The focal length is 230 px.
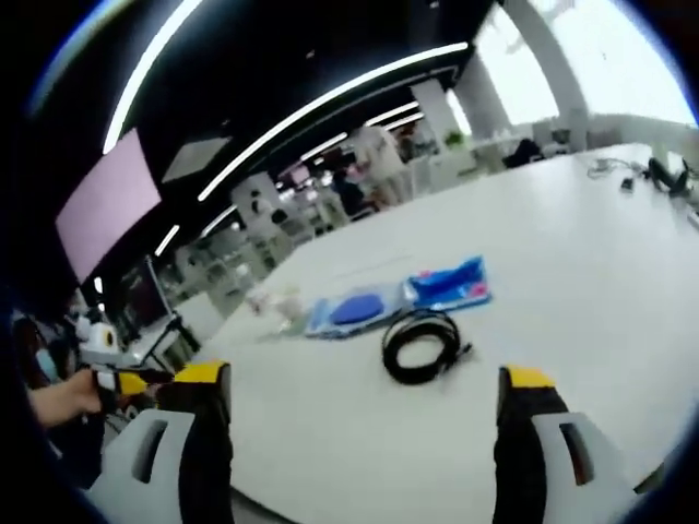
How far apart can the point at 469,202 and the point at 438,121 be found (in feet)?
17.12

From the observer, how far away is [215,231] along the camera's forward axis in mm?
4594

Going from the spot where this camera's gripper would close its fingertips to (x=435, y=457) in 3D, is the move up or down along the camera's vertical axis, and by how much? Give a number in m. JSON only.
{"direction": "down", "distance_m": 0.124}

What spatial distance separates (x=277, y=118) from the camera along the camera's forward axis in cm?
341.8

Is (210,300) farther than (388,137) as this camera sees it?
No

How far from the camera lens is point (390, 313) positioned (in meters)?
0.37

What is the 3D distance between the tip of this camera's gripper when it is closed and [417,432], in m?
0.14

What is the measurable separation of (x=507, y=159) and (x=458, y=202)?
6.534 feet

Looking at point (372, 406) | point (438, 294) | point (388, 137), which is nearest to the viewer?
point (372, 406)

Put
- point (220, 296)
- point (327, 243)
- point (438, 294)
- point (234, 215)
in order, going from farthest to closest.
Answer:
point (234, 215) > point (220, 296) > point (327, 243) > point (438, 294)

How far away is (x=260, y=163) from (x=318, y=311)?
551.8 cm

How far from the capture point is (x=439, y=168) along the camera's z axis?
2840mm

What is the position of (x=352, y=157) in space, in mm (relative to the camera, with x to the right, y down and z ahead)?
(-135, -1647, 3233)

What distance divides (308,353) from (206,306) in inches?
80.94

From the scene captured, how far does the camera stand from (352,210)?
2644 mm

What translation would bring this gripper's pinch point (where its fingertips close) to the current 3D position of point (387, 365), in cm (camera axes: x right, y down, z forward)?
(2.3, 7.3, 15.4)

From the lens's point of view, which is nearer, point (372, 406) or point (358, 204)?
point (372, 406)

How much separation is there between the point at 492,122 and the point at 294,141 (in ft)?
14.49

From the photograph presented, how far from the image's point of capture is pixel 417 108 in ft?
14.95

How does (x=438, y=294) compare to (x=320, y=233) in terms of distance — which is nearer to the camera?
(x=438, y=294)

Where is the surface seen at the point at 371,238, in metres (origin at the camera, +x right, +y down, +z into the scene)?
(0.039, -0.103, 0.844)

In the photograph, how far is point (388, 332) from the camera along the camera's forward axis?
0.32 metres

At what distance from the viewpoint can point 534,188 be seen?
573 mm

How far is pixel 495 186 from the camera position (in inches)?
29.86

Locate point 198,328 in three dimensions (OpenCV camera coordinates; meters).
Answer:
(-1.506, 0.569, 1.702)

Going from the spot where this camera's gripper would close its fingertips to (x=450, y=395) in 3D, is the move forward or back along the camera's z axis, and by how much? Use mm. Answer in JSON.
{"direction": "forward", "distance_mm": 83}

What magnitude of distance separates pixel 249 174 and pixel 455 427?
5.74 metres
